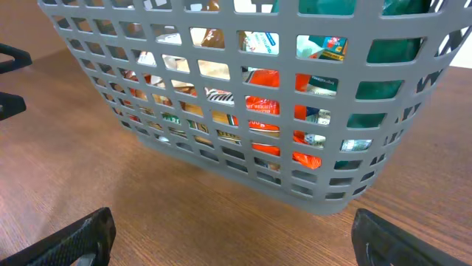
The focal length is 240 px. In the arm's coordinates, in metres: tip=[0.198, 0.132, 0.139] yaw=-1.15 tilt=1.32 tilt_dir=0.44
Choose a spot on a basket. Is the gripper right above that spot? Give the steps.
Basket: at (108, 29)
Where the gripper would land: below the picture
Error right in the picture: about -0.112 m
Error up in the picture: about 0.174 m
Picture right, in the arm's axes = (cos(yaw), sin(yaw)) = (cos(-1.15), sin(-1.15)) = (0.408, -0.913)
Picture up, in the arm's axes = (-sin(yaw), cos(yaw)) = (0.913, 0.408)
Move = error right * picture right + error up * picture up = -0.112 * (0.408, -0.913) + 0.174 * (0.913, 0.408) = (0.113, 0.173) m
New position = tip + move = (0.198, 0.132) + (0.113, 0.173) = (0.311, 0.305) m
Distance to move = sqrt(0.113^2 + 0.173^2) = 0.207 m
Lined up (within 0.02 m)? 0.207 >= 0.02, so no
